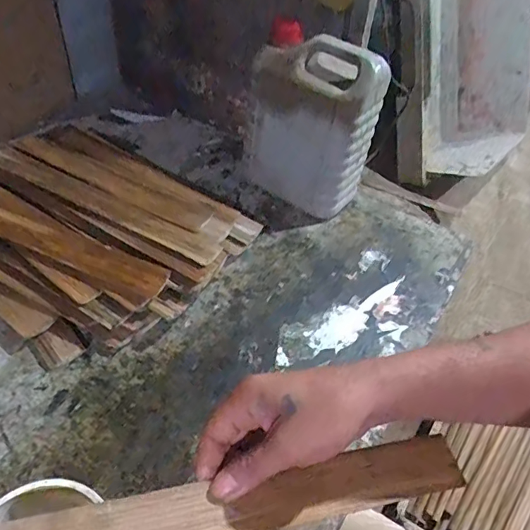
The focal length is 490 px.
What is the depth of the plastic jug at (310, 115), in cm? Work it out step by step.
Opposite edges: (321, 33), (320, 218)
Actual size ≈ 26.5 cm
Size in the image = √((321 - 320)² + (218 - 33)²) = 185 px
Distance from the camera = focal length × actual size / size in the image = 490 × 26.5 / 185 = 70.2 cm
